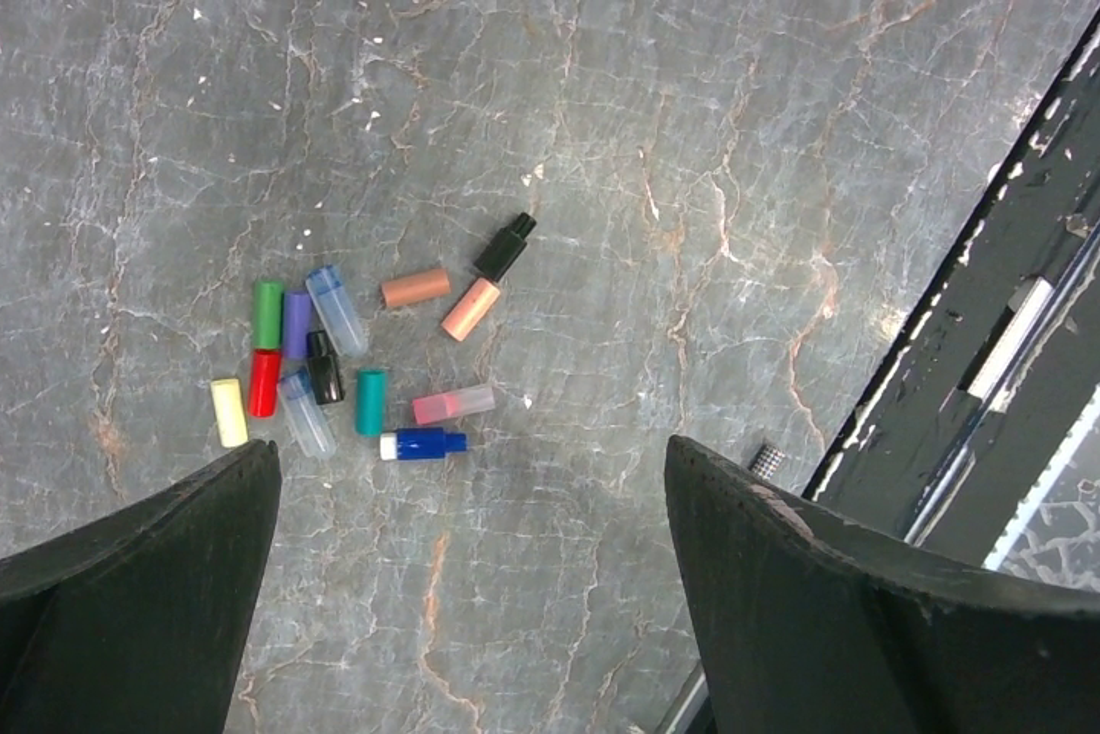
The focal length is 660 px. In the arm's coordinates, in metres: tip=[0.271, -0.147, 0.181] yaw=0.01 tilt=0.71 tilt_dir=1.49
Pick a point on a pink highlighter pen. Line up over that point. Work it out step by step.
Pink highlighter pen: at (456, 404)
Going straight down, the gripper lands at: (443, 346)
Error right in the picture ~ 0.006 m
Error up in the picture ~ -0.027 m
Picture right, in the arm's axes = (cos(yaw), sin(yaw)) = (cos(0.01), sin(0.01)) = (1.000, 0.010)
Picture up, in the arm's axes = (-sin(yaw), cos(yaw)) = (-0.010, 1.000)
Move = error right * picture right + error up * picture up = 0.006 * (1.000, 0.010) + (-0.027) * (-0.010, 1.000) = (0.006, -0.027) m
New position = tip + move = (0.271, -0.147) + (0.006, -0.027) = (0.277, -0.174) m
Length of the move = sqrt(0.006**2 + (-0.027)**2) = 0.028 m
Already lined up (within 0.02 m)? 0.028 >= 0.02, so no
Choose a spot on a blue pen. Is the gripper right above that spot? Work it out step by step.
Blue pen: at (407, 444)
Going straight down, the gripper lands at: (443, 346)
Error right in the picture ~ -0.018 m
Error up in the picture ~ -0.045 m
Picture right, in the arm's axes = (cos(yaw), sin(yaw)) = (cos(0.01), sin(0.01)) = (1.000, 0.010)
Picture up, in the arm's axes = (-sin(yaw), cos(yaw)) = (-0.010, 1.000)
Move = error right * picture right + error up * picture up = -0.018 * (1.000, 0.010) + (-0.045) * (-0.010, 1.000) = (-0.018, -0.045) m
New position = tip + move = (0.271, -0.147) + (-0.018, -0.045) = (0.253, -0.192) m
Length of the move = sqrt((-0.018)**2 + (-0.045)**2) = 0.048 m
Lined up (within 0.02 m)? 0.048 >= 0.02, so no
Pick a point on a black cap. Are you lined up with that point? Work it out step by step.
Black cap: at (497, 259)
Going straight down, the gripper lands at: (443, 346)
Error right in the picture ~ 0.024 m
Error up in the picture ~ 0.041 m
Picture right, in the arm's axes = (cos(yaw), sin(yaw)) = (cos(0.01), sin(0.01)) = (1.000, 0.010)
Picture up, in the arm's axes = (-sin(yaw), cos(yaw)) = (-0.010, 1.000)
Move = error right * picture right + error up * picture up = 0.024 * (1.000, 0.010) + 0.041 * (-0.010, 1.000) = (0.024, 0.041) m
New position = tip + move = (0.271, -0.147) + (0.024, 0.041) = (0.295, -0.106) m
Length of the move = sqrt(0.024**2 + 0.041**2) = 0.048 m
Lined up (within 0.02 m)? 0.048 >= 0.02, so no
